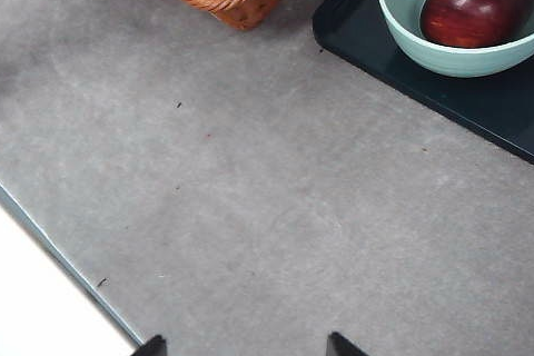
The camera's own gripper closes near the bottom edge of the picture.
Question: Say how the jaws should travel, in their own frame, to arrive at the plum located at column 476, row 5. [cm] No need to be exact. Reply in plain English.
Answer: The TCP reaches the plum located at column 476, row 5 after a tool-frame translation of 14 centimetres right, 9 centimetres up and 23 centimetres forward.

